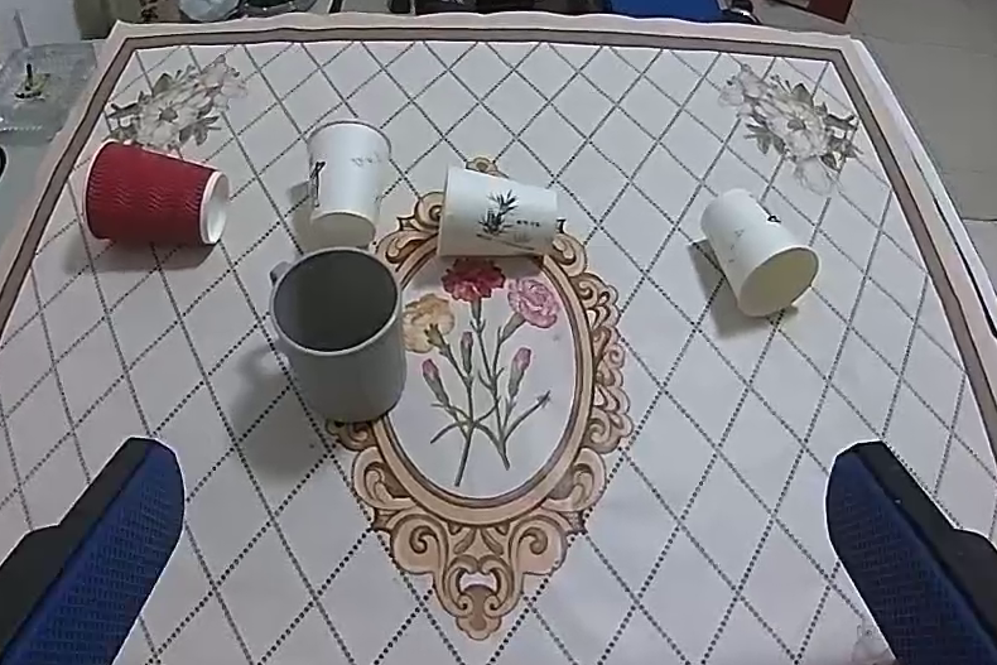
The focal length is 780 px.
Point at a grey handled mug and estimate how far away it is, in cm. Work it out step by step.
Pixel: (336, 303)
Edges: (332, 247), (344, 422)
Size in the image = √((344 − 332)² + (422 − 247)²) = 175 px
Physical size ≈ 11.9 cm
Distance from the camera = focal length × physical size ÷ size in the image = 780 × 11.9 ÷ 175 = 53.0 cm
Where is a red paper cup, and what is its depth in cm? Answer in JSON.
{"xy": [147, 194], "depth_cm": 57.4}
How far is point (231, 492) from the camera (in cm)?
48.1
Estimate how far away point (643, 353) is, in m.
0.568
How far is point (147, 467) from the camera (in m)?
0.105
